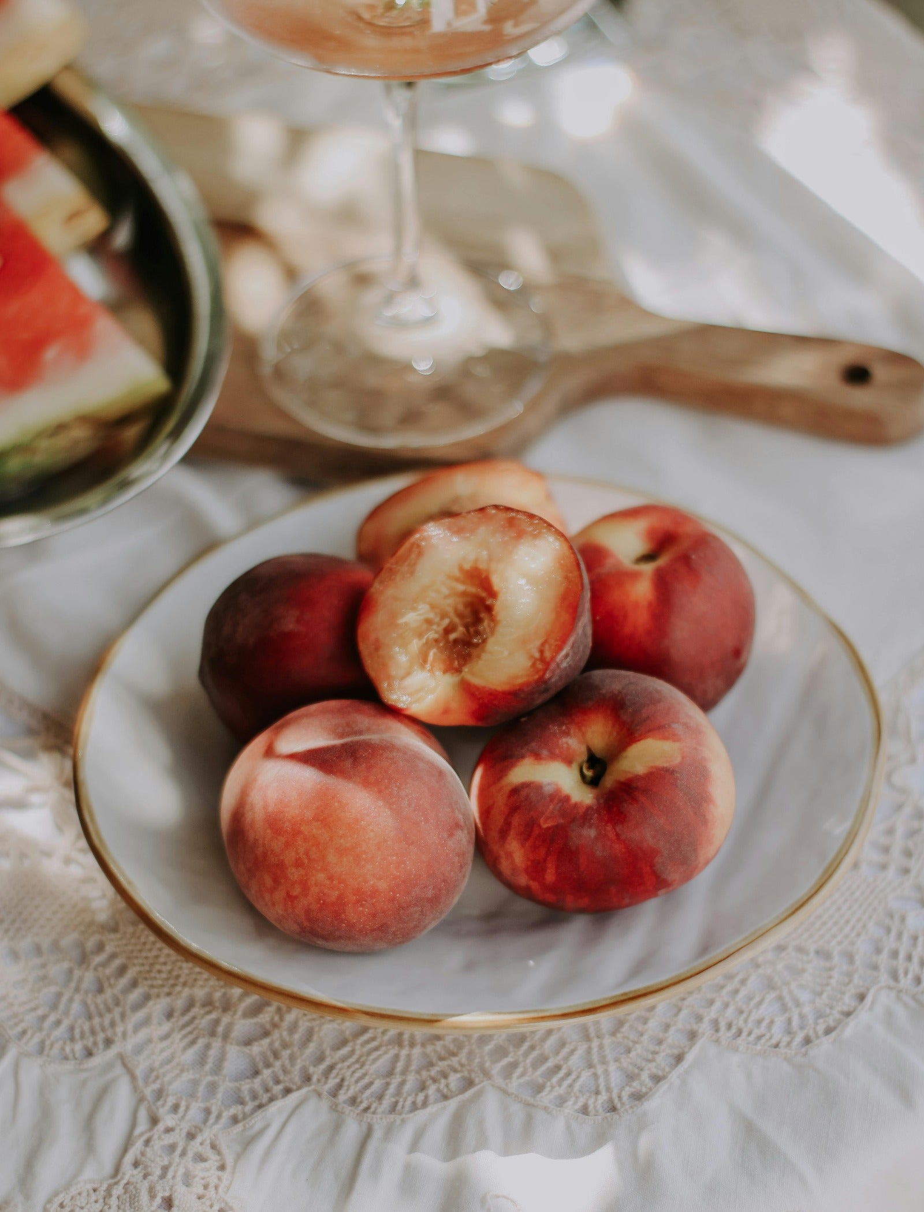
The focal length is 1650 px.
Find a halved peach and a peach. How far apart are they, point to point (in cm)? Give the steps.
Halved peach: at (477, 617), depth ~ 43.7 cm
Peach: at (604, 794), depth ~ 40.9 cm
Difference in the image plane ~ 5.4 cm
Depth difference = 43.7 - 40.9 = 2.8 cm
Straight-line distance = sqrt(difference in the image plane**2 + depth difference**2) = sqrt(5.4**2 + 2.8**2) = 6.1 cm
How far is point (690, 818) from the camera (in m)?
0.40
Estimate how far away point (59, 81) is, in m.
0.55
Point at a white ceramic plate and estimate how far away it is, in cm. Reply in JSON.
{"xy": [488, 925], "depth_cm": 42.6}
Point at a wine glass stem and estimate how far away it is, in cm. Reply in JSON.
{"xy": [404, 211], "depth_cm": 58.2}
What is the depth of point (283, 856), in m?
0.39
